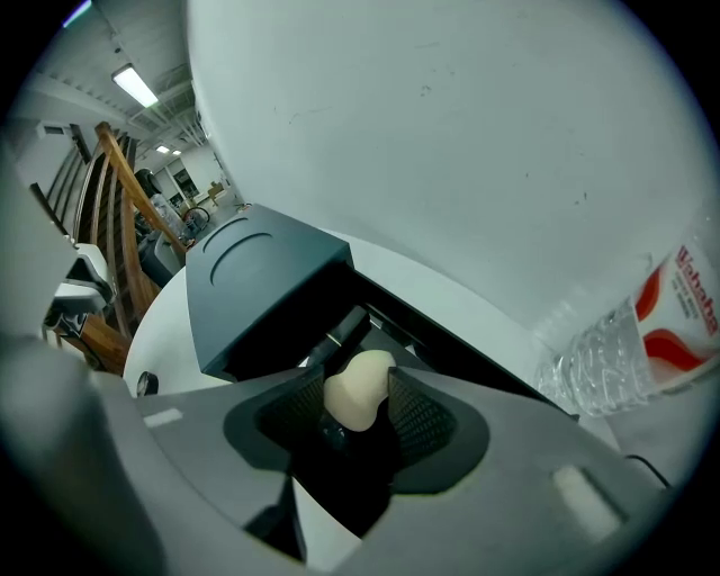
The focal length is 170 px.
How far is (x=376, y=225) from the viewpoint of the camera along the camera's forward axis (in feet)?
0.751

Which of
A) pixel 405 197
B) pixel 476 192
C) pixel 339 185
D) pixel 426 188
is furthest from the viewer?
pixel 339 185

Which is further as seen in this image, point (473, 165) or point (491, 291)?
point (491, 291)

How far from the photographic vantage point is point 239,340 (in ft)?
0.328

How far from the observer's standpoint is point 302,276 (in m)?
0.124

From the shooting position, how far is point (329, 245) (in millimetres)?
140

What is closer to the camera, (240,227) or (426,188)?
(426,188)

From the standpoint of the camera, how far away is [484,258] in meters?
0.129

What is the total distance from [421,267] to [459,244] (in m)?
0.061

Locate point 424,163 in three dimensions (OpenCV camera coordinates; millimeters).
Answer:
(58, -104, 120)

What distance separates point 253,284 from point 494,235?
200 millimetres

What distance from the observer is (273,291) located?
119 millimetres

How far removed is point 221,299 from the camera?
12.4cm

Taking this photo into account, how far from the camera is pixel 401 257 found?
217 mm

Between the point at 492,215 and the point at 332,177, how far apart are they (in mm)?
222

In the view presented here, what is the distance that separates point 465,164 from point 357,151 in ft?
0.407

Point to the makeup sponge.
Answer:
(357, 392)

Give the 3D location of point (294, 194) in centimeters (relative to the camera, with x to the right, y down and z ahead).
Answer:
(-16.6, -24.5, 40.3)
